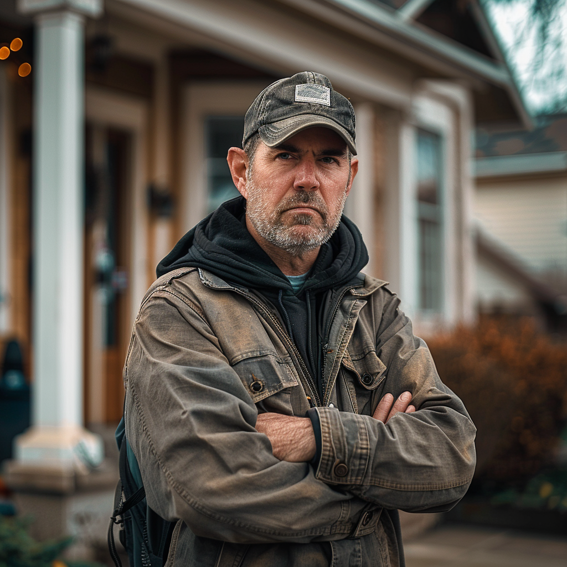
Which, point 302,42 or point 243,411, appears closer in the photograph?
point 243,411

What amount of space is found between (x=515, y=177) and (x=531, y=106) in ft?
46.2

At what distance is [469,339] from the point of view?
23.7 ft

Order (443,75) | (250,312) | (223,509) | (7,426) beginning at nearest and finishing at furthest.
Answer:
1. (223,509)
2. (250,312)
3. (7,426)
4. (443,75)

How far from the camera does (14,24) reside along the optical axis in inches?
266

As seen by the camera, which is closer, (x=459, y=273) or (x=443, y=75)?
(x=443, y=75)

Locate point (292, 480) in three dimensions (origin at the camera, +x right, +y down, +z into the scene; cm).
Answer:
(2, 47, 185)

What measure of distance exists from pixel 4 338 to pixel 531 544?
14.9 ft

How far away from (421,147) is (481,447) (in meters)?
4.75

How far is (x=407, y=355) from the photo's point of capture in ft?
7.27

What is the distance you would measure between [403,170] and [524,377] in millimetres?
2983

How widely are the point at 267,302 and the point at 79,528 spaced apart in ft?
11.0

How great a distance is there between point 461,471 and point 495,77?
311 inches

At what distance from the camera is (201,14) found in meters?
5.76

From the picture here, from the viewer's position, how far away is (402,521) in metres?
5.68

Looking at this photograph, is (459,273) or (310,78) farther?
(459,273)

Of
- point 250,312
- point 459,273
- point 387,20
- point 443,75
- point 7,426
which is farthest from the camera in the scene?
point 459,273

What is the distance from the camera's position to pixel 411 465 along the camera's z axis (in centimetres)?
192

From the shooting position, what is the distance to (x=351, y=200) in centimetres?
846

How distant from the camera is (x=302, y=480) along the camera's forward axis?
185cm

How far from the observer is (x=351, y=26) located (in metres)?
6.84

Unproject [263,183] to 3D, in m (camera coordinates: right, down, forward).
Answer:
(-0.05, -0.28, 2.17)

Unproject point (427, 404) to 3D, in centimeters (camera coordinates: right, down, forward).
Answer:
(39, 33, 213)
